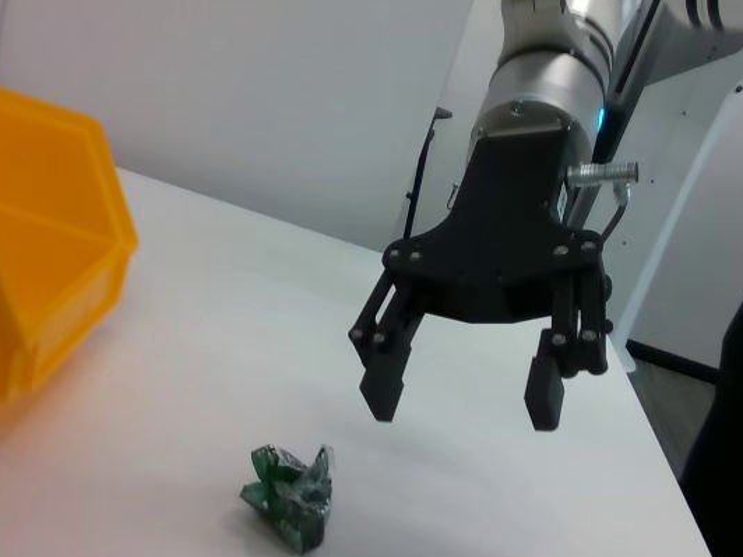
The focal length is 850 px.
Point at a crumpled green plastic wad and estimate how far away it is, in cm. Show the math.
Pixel: (289, 496)
Edge pixels: (285, 543), (287, 451)
Size in the image = sqrt((287 - 285)^2 + (543 - 451)^2) = 92 px
Physical size: about 4.1 cm
Distance from the camera = focal length * physical size / size in the image = 850 * 4.1 / 92 = 37.9 cm
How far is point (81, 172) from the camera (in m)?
0.460
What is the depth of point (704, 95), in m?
1.856
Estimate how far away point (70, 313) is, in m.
0.406
